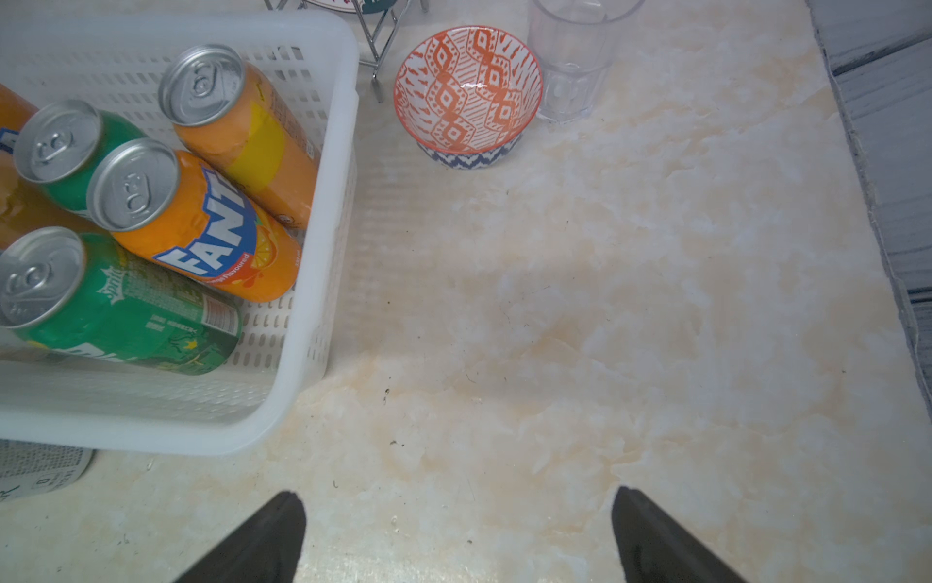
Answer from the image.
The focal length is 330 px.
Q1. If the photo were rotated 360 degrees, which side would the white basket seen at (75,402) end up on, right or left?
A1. left

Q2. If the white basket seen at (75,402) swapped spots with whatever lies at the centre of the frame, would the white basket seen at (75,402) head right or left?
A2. right

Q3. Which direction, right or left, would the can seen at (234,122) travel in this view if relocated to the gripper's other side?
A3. right

